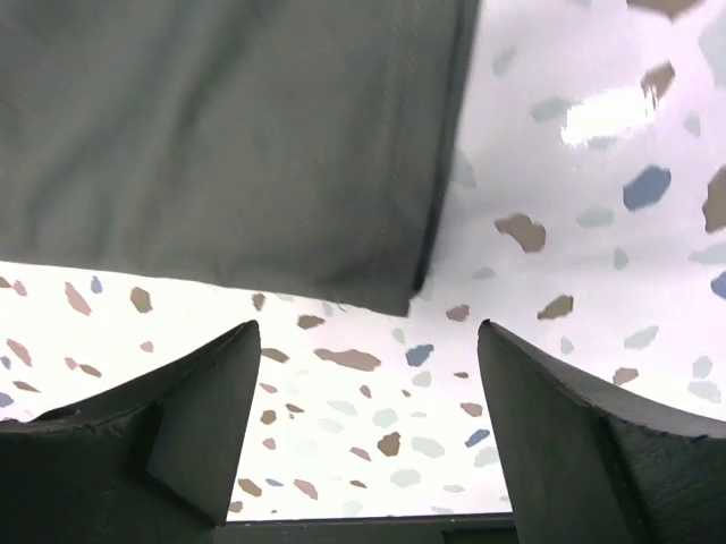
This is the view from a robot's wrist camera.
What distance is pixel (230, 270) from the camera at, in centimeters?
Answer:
about 19.7 cm
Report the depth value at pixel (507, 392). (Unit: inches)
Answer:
about 4.6 in
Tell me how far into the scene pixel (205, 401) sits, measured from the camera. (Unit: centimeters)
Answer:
about 10.0 cm
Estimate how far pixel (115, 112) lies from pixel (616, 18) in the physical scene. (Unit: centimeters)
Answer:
about 17.3 cm
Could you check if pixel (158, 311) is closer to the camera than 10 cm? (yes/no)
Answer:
no
